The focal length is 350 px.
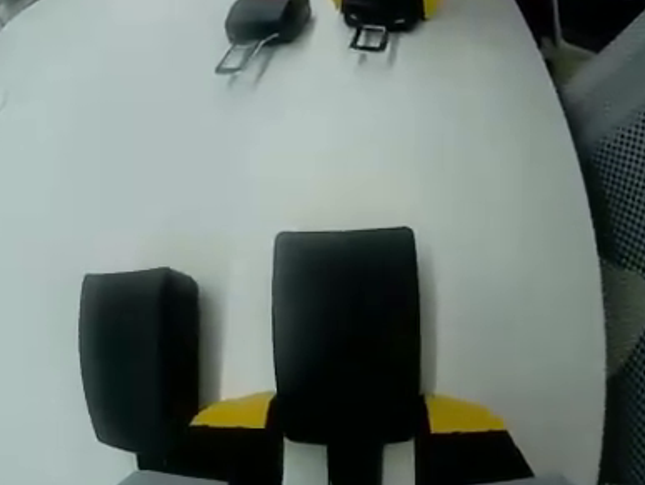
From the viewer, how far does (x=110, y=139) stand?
0.648 ft

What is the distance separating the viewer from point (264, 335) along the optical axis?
0.466ft

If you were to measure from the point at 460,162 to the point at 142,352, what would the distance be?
163 mm

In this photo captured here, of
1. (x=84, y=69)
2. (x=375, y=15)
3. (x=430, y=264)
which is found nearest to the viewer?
(x=430, y=264)

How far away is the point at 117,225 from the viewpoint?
0.561ft

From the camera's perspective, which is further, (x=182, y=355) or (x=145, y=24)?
(x=145, y=24)

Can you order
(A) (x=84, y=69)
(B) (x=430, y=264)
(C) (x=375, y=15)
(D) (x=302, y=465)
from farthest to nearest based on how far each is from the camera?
1. (A) (x=84, y=69)
2. (C) (x=375, y=15)
3. (B) (x=430, y=264)
4. (D) (x=302, y=465)

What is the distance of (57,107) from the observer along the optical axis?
227mm

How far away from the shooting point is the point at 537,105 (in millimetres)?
171

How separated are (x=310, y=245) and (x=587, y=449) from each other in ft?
0.49

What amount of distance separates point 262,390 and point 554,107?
0.722 feet

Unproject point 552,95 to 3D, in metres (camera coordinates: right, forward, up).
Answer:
(0.143, 0.174, 0.091)

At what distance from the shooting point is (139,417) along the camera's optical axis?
0.11 m

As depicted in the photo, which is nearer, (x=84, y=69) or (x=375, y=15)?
(x=375, y=15)

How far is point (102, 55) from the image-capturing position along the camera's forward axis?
0.25 metres

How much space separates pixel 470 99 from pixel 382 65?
5.7 centimetres

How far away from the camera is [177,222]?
0.17m

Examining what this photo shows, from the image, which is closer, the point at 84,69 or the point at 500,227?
the point at 500,227

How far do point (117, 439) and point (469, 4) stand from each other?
34.7 cm

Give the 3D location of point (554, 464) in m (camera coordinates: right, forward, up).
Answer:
(0.095, 0.104, -0.096)

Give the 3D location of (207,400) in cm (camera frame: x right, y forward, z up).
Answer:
(-4.9, 13.4, -6.7)

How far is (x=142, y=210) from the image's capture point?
17.2 centimetres

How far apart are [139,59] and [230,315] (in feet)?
0.73
